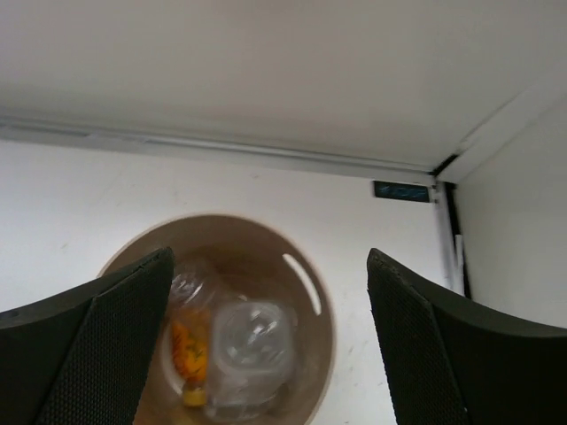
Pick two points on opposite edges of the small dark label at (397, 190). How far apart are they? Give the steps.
Physical span ≈ 10.4 cm
Edges: (374, 188), (429, 194)
Apparent span = √((429 − 374)² + (194 − 188)²) = 55 px
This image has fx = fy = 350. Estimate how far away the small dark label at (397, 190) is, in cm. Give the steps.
Depth = focal length × physical span ÷ apparent span = 350 × 10.4 ÷ 55 = 66.2 cm
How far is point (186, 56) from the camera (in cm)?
44.2
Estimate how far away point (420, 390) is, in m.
0.090
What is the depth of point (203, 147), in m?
0.600
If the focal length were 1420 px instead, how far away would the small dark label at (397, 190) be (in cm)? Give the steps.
Depth = focal length × physical span ÷ apparent span = 1420 × 10.4 ÷ 55 = 268.5 cm
